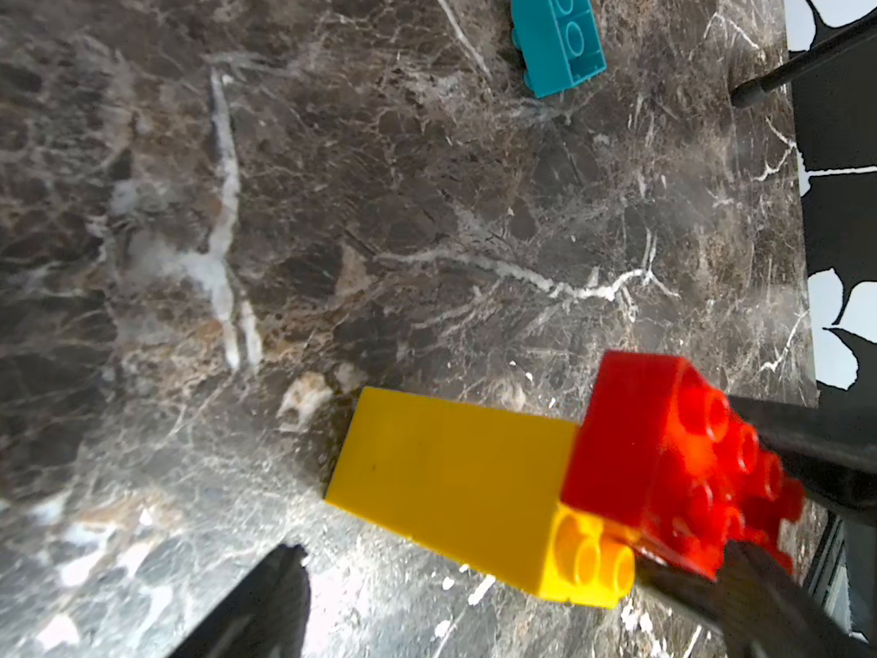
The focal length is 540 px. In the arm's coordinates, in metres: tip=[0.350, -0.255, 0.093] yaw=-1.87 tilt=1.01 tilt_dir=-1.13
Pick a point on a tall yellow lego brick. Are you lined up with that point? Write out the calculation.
Tall yellow lego brick: at (452, 473)
Where the gripper would land if it went straight down: (291, 490)
Error right in the picture: about 0.014 m
Error up in the picture: about 0.009 m
Picture right, in the arm's axes = (cos(yaw), sin(yaw)) = (cos(-1.87), sin(-1.87)) = (-0.295, -0.956)
Picture up, in the arm's axes = (-sin(yaw), cos(yaw)) = (0.956, -0.295)
Move = error right * picture right + error up * picture up = 0.014 * (-0.295, -0.956) + 0.009 * (0.956, -0.295) = (0.004, -0.016) m
Target = tip + move = (0.350, -0.255) + (0.004, -0.016) = (0.354, -0.271) m
Length of the move = sqrt(0.004^2 + (-0.016)^2) = 0.016 m
Lined up (within 0.02 m)? 0.016 < 0.02, so yes
